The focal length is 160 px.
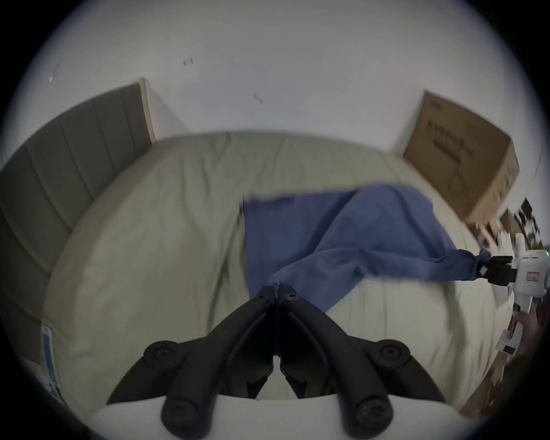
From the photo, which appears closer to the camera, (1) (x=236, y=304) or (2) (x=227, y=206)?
(1) (x=236, y=304)

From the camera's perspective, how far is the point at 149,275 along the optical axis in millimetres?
207

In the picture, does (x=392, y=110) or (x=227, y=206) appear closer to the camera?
(x=227, y=206)

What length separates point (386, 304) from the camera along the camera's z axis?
0.196 meters

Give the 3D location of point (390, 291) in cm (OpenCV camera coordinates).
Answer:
(18.8, 11.6, 20.5)

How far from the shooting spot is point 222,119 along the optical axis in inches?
26.33

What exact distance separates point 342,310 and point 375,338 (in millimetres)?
72

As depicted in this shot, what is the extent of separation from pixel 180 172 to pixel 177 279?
33.9 centimetres

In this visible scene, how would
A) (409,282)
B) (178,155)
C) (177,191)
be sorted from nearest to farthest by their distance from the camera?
(409,282) → (177,191) → (178,155)

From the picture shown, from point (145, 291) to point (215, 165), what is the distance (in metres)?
0.383

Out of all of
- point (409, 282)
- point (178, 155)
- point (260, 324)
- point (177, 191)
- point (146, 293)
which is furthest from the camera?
point (178, 155)

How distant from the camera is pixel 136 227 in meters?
0.271

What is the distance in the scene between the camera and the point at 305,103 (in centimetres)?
62.6

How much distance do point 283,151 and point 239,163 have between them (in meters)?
0.177

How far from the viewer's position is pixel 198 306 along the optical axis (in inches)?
7.44

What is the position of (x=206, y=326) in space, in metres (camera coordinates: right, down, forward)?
(-0.089, 0.139, 0.171)

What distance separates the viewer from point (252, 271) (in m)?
0.232

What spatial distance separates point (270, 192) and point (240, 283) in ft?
0.726

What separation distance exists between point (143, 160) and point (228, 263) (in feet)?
2.047

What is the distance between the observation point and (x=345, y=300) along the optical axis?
0.202 m

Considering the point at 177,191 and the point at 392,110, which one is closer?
the point at 177,191

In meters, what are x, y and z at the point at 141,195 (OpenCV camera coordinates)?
(-0.365, -0.070, 0.346)

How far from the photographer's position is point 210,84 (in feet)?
1.738
